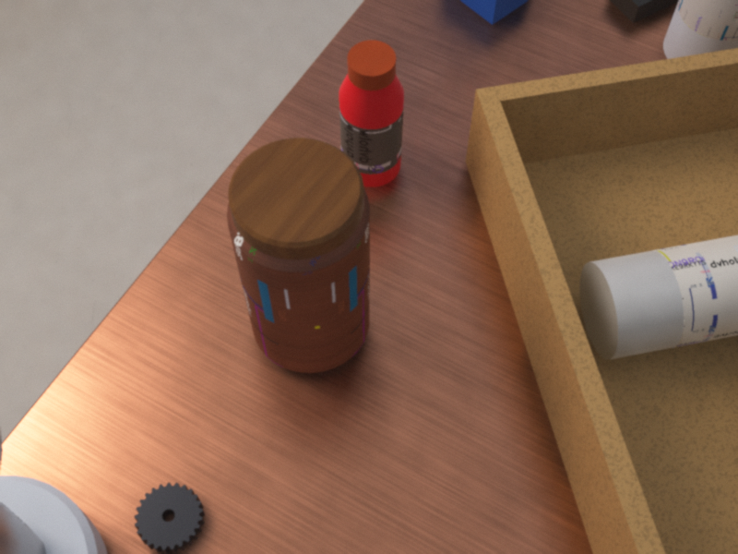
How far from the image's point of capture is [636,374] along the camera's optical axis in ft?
1.866

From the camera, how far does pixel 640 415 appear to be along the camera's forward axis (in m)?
0.555

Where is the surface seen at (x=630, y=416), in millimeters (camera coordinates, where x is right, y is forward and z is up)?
(158, 554, -84)

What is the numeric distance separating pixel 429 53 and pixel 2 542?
46.6cm

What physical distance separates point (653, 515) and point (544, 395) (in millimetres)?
91

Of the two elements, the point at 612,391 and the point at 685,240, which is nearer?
the point at 612,391

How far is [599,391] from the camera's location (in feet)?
1.590

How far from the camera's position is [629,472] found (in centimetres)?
46.3

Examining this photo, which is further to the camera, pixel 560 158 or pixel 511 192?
pixel 560 158

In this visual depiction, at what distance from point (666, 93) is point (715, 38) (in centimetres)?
8.3

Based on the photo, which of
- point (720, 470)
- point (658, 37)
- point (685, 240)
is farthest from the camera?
point (658, 37)

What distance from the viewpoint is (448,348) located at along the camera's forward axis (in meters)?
0.581

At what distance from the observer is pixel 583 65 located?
704mm

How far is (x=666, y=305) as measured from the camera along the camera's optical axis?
0.531m

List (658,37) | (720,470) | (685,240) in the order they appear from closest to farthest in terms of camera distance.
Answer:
(720,470) < (685,240) < (658,37)

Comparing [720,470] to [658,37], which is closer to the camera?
[720,470]

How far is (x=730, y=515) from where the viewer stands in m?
0.524

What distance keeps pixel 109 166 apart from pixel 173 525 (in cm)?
125.1

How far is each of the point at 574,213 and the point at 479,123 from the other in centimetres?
9.4

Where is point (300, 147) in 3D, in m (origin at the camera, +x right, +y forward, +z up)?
(-0.036, 0.478, 0.067)

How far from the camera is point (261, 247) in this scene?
1.498 feet

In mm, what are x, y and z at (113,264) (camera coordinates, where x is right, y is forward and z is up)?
(-432, 1559, 21)

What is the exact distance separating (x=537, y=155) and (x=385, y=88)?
135 mm
